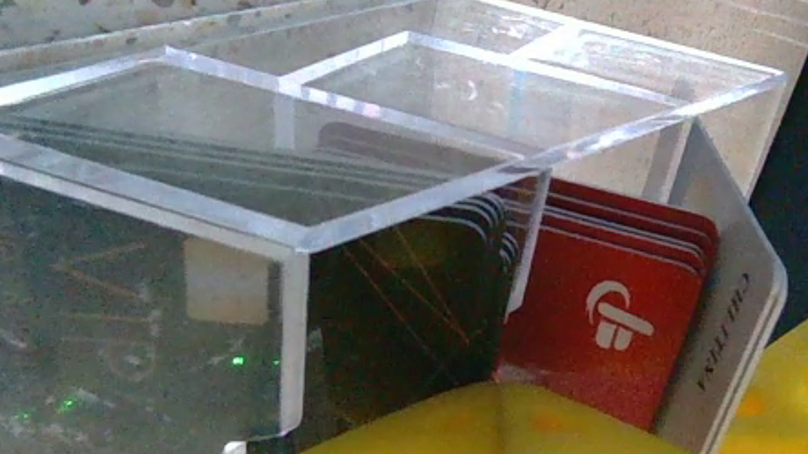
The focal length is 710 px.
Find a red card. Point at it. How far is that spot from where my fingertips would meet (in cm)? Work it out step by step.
Where the fingertips would meet: pixel (496, 420), depth ≈ 9.3 cm
Red card: pixel (599, 329), depth ≈ 9.7 cm
Ahead = object depth − fingertip depth = 9.7 − 9.3 = 0.4 cm
Right of the fingertips ≈ 1.4 cm
Down from the fingertips ≈ -1.1 cm
Straight-line distance = √(ahead² + right² + down²) = √(0.4² + 1.4² + (-1.1)²) = 1.8 cm
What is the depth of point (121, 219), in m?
0.071
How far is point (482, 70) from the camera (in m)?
0.107
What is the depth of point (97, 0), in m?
0.085
